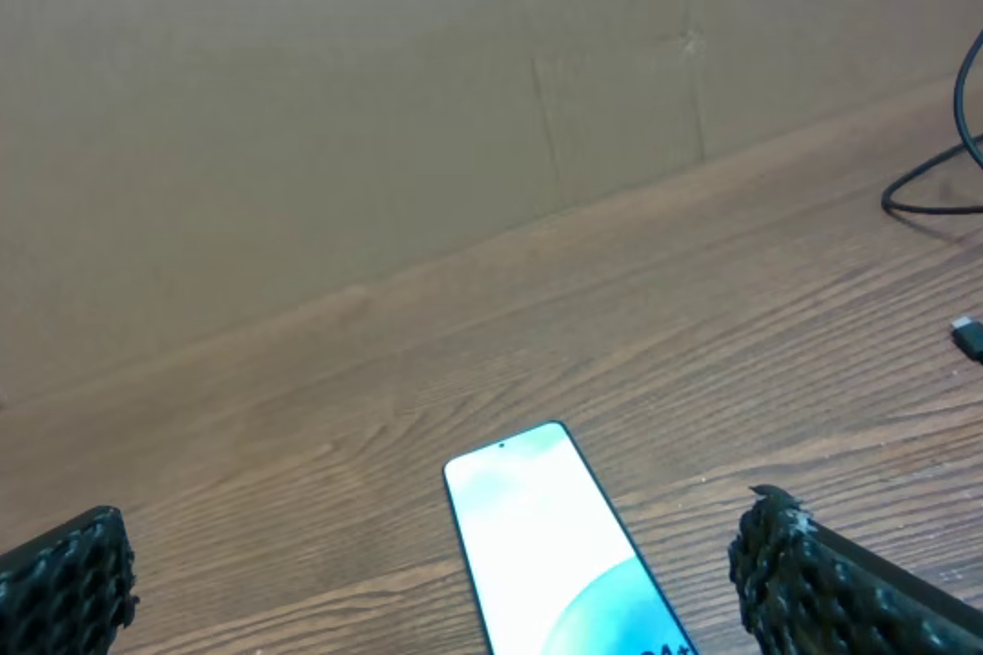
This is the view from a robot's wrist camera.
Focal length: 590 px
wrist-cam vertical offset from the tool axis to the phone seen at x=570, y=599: Down 0.139 m.
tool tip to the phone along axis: 0.102 m.
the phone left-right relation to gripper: Right.
